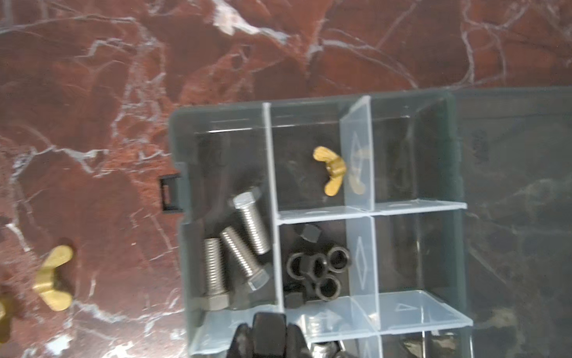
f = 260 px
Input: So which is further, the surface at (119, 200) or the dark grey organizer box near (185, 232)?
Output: The surface at (119, 200)
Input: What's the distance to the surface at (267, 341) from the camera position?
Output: 0.082 m
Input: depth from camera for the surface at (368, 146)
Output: 0.177 m
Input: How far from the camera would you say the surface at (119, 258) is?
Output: 0.212 m
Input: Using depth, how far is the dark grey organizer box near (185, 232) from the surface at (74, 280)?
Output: 0.123 m
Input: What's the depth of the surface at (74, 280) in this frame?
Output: 0.208 m
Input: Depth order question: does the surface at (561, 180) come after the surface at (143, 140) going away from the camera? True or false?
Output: True
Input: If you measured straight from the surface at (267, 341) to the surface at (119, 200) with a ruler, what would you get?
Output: 0.190 m
